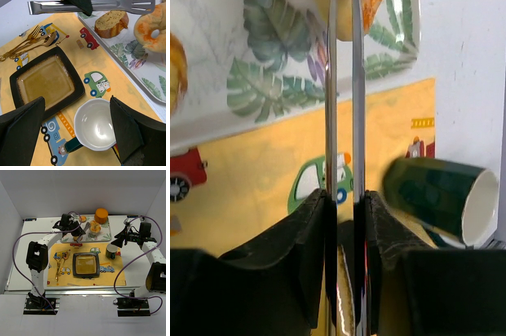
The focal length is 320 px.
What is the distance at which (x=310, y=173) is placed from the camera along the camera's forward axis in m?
0.305

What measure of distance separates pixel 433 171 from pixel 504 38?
0.355m

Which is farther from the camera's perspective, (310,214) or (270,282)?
(310,214)

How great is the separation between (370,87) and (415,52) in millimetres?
69

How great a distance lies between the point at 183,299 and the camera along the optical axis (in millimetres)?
41

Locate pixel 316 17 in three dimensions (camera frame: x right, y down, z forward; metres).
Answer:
(-0.018, -0.127, 0.268)

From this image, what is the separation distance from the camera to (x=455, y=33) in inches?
16.75

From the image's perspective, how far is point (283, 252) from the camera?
80 millimetres

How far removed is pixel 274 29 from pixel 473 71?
0.353 meters

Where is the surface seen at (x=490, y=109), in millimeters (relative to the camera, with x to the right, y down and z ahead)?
(272, -105, 549)

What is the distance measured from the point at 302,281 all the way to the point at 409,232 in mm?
34

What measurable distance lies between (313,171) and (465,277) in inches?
10.98

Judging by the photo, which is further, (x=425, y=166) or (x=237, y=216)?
(x=425, y=166)

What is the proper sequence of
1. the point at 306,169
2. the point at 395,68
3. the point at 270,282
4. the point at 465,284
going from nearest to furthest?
the point at 465,284
the point at 270,282
the point at 306,169
the point at 395,68

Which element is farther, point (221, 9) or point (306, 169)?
point (306, 169)

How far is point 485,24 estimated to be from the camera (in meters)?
0.478

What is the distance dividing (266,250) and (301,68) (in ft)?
0.712

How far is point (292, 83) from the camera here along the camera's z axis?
10.55 inches

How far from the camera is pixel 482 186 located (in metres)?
0.323

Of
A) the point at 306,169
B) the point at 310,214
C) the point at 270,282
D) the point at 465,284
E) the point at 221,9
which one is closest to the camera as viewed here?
the point at 465,284

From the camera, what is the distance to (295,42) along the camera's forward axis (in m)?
0.260

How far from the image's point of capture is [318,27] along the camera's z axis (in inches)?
10.71

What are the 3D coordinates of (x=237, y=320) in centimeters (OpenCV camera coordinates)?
(-1.7, 2.6, 5.6)
